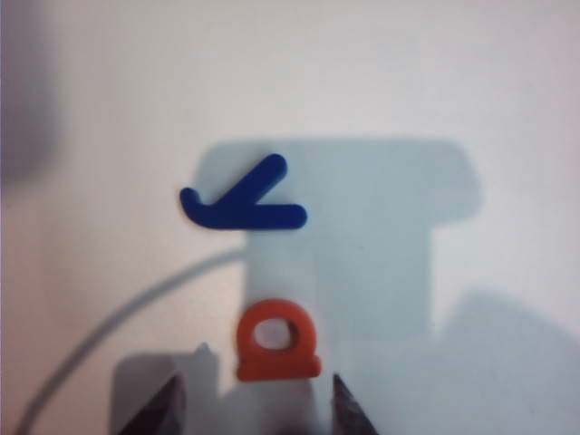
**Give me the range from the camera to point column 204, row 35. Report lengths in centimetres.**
~12.5 centimetres.

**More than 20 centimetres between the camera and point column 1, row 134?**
No.

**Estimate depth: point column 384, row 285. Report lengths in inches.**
~4.7 inches.

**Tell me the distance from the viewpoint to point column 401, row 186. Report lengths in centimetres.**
~12.1 centimetres.

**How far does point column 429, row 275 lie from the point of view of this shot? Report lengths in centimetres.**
~11.9 centimetres.

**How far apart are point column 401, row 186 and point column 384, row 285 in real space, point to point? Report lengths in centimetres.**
~2.9 centimetres.

